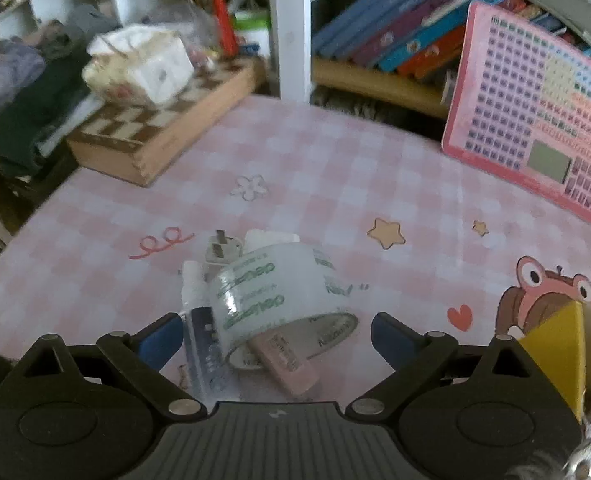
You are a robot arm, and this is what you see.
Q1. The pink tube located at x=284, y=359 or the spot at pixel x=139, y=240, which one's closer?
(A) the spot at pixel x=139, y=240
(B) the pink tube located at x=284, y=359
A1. B

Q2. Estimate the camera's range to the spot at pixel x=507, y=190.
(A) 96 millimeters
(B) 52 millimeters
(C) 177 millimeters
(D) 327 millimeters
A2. D

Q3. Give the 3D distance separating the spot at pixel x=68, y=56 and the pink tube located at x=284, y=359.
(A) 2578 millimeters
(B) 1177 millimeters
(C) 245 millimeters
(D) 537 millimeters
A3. D

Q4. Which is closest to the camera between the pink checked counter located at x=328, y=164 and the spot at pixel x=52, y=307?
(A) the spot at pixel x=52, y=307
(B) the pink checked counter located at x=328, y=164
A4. A

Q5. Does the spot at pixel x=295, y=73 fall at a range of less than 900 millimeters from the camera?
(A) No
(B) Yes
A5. B

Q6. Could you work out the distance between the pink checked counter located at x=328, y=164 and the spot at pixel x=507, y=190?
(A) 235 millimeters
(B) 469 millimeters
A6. A

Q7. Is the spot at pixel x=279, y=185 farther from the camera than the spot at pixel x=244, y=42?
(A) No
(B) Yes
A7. A

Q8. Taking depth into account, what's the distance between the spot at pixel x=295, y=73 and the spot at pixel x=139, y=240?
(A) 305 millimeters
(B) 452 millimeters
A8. A

